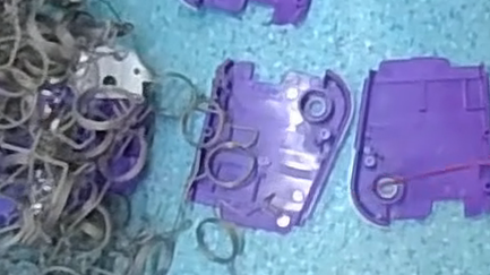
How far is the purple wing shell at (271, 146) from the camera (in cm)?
29.3
